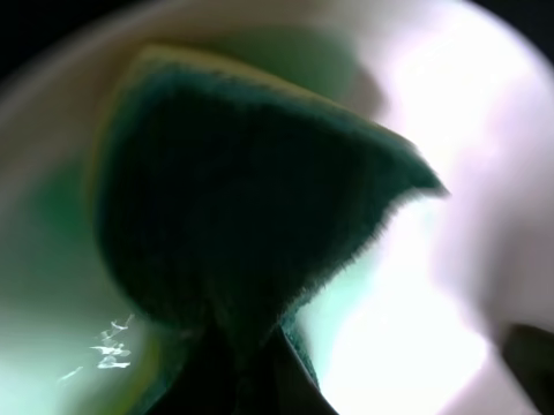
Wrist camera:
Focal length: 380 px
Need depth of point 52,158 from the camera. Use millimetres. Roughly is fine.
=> It's about 75mm away.
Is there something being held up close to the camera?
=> Yes, something is being held right in front of the camera.
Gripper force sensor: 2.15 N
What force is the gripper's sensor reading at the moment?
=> The gripper's force sensor reads 2.15 N.
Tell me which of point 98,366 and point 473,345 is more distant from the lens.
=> The farther one is point 473,345.
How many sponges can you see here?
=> One.
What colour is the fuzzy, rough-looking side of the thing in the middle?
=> It is dark green.
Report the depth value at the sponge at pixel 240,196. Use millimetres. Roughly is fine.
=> Somewhere near 93mm.
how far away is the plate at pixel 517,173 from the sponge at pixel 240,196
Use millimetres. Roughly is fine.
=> Approximately 98mm.
